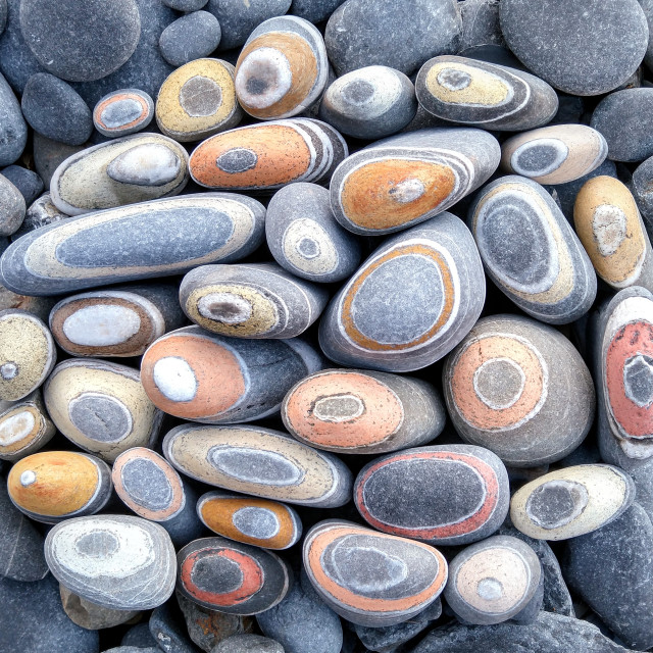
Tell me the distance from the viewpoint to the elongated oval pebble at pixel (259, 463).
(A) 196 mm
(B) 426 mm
(B) 426 mm

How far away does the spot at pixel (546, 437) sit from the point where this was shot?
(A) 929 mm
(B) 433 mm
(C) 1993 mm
(B) 433 mm

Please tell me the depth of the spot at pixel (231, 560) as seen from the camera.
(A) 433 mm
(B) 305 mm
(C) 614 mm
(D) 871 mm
(A) 433 mm

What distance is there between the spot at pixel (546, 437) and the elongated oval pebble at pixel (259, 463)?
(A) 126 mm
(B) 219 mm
(A) 126 mm

